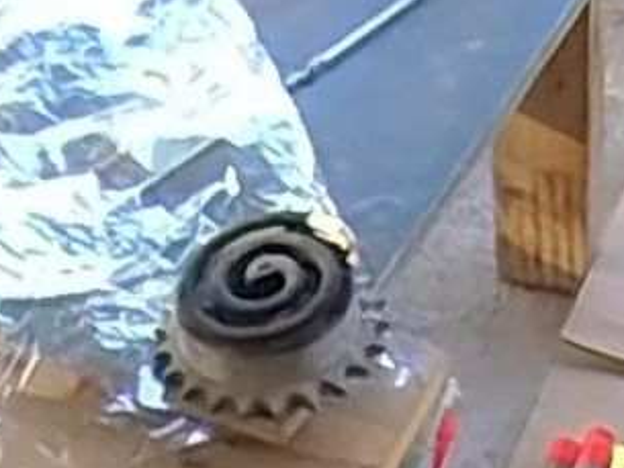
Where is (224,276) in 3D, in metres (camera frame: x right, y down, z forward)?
(-0.033, 0.016, 0.536)

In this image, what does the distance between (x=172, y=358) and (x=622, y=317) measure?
0.66 metres

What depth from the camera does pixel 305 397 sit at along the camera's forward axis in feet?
1.71

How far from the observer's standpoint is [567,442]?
3.368 ft

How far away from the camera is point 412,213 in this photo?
60.5 centimetres

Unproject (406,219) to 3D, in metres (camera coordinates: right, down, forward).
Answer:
(0.040, -0.006, 0.604)

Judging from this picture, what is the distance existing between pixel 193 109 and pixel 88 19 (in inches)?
3.86

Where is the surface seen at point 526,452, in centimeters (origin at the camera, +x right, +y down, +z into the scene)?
(16.1, 16.4, 106.8)

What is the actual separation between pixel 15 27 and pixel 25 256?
179mm

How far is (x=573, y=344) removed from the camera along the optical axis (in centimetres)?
111.5

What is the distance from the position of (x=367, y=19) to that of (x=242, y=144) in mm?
139

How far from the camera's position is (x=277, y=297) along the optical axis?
526 mm

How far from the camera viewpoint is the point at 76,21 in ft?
2.35

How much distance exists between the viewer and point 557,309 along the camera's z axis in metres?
1.17

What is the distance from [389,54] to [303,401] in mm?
243

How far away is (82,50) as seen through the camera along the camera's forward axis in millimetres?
698

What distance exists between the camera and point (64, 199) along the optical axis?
0.61 m

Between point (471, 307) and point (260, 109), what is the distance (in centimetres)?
58.1
